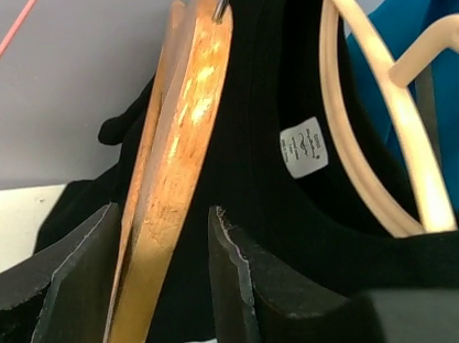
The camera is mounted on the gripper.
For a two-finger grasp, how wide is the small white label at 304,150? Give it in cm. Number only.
2.2

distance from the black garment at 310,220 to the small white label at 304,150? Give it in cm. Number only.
4.5

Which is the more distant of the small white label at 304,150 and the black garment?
small white label

